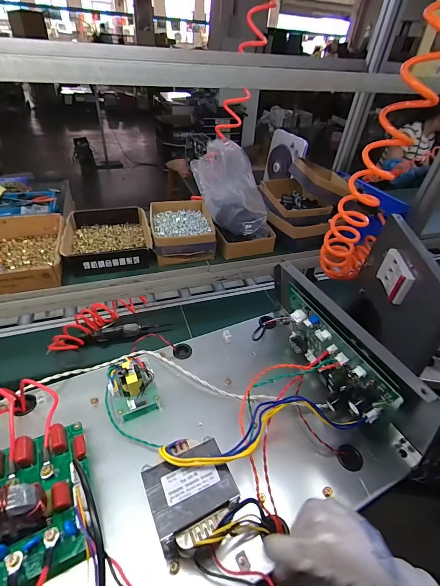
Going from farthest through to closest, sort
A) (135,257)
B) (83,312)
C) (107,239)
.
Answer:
(83,312), (107,239), (135,257)

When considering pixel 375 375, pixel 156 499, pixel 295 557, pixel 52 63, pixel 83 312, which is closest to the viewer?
pixel 295 557

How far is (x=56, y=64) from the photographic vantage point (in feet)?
1.187

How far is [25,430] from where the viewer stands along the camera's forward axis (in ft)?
1.292

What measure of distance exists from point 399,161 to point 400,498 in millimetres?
1912

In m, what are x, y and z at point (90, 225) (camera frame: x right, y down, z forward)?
(-0.329, -0.171, 0.767)

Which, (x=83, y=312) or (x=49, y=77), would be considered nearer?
(x=49, y=77)

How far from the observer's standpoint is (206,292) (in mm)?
1296

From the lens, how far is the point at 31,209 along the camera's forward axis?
4.955 feet

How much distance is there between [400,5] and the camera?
2.437ft

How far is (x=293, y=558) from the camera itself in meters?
0.228

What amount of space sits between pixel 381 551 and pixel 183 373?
0.283 meters

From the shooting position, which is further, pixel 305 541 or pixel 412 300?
pixel 412 300

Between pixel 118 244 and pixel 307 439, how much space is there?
22.18 inches

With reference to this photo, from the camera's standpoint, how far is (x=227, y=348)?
49.1 centimetres

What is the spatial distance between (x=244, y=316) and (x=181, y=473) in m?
0.781

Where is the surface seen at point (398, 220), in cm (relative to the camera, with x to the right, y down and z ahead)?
(32.8, -13.4, 55.3)

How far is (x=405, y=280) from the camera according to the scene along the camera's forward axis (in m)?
0.466

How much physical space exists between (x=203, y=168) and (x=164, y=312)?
1.939 feet

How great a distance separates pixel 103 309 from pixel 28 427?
0.684 m

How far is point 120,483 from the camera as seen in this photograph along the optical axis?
36.2cm

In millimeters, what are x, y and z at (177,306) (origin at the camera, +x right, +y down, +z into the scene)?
(-166, 53, 1177)
